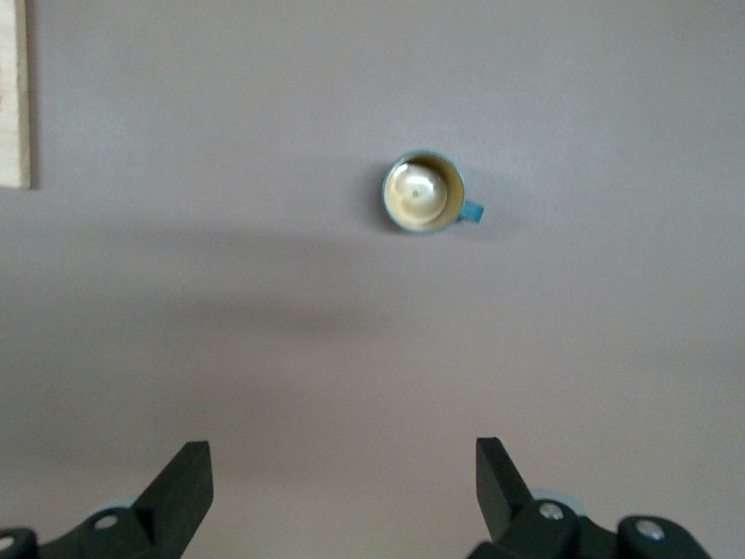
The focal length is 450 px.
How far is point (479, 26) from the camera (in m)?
0.500
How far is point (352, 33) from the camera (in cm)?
50.5
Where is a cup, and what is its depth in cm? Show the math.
Location: (425, 200)
Opposite edges: (383, 201), (464, 182)
Span in the image = sqrt((464 - 383)^2 + (201 - 182)^2) = 83 px
Real span: about 9.2 cm
Distance = focal length * real span / span in the image = 450 * 9.2 / 83 = 49.9 cm
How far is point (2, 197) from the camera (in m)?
0.547
